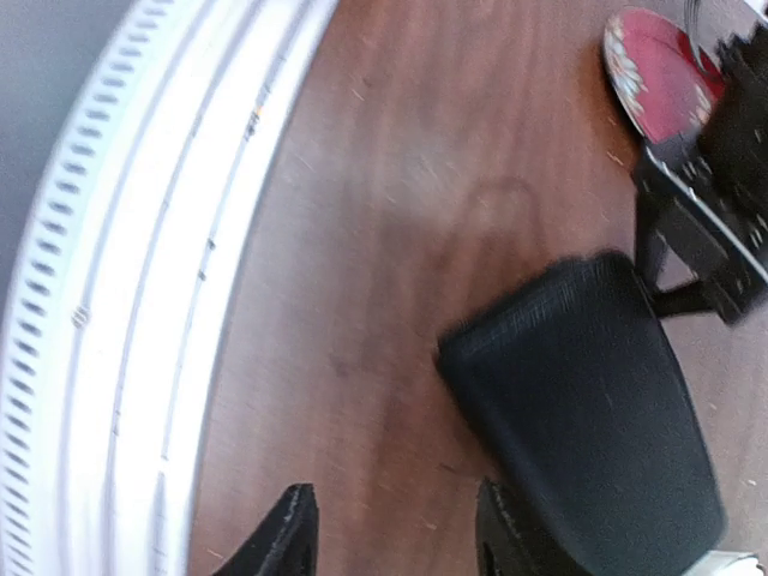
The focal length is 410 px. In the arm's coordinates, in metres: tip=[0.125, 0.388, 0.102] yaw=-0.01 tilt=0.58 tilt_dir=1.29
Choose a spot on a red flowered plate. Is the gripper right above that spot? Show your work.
Red flowered plate: pixel (667, 96)
Going straight down, the gripper lands at: (361, 430)
Error right in the picture ≈ 0.224 m
Error up in the picture ≈ 0.210 m
Picture right, in the arm's axes = (cos(yaw), sin(yaw)) = (cos(-0.01), sin(-0.01)) = (1.000, -0.010)
Picture up, in the arm's axes = (-sin(yaw), cos(yaw)) = (0.010, 1.000)
Move = error right · picture right + error up · picture up = 0.224 · (1.000, -0.010) + 0.210 · (0.010, 1.000) = (0.226, 0.208) m
Goal = tip + move = (0.125, 0.388) + (0.226, 0.208) = (0.351, 0.596) m
Length of the move = √(0.226² + 0.208²) = 0.307 m
Lined up (within 0.02 m)? 0.307 ≥ 0.02, so no
